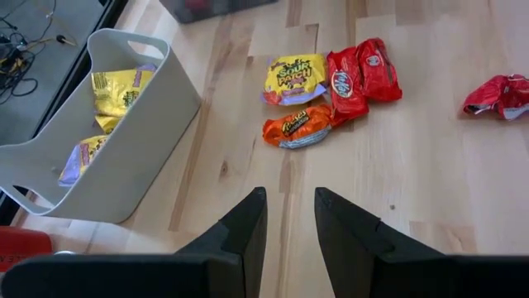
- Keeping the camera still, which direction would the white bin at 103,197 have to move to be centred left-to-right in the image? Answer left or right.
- right
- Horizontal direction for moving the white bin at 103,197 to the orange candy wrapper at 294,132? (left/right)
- right
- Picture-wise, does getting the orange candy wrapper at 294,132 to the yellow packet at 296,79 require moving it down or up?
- up
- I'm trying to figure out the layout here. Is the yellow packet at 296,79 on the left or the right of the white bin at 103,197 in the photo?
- right
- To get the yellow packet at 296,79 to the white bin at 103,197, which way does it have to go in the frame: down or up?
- down
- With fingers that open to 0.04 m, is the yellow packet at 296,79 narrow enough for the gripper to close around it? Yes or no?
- no
